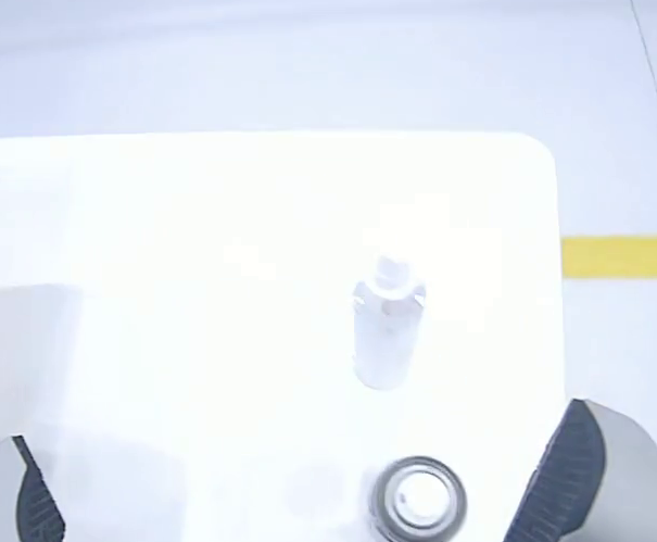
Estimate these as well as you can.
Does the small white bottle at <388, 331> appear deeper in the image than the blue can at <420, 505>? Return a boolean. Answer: true
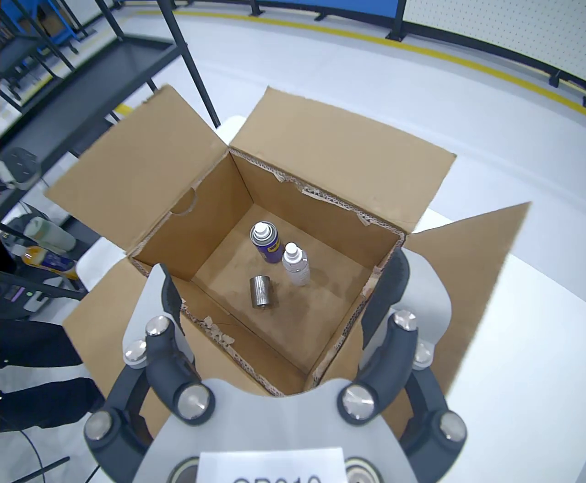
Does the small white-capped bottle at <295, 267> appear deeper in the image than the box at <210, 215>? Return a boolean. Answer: false
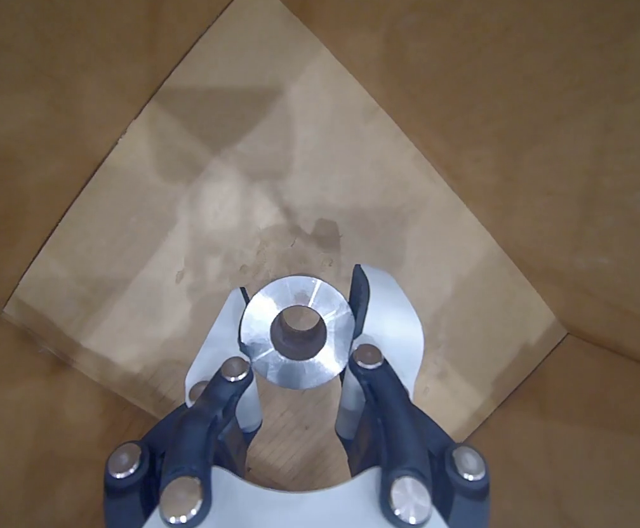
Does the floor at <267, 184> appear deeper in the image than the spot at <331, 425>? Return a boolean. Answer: false
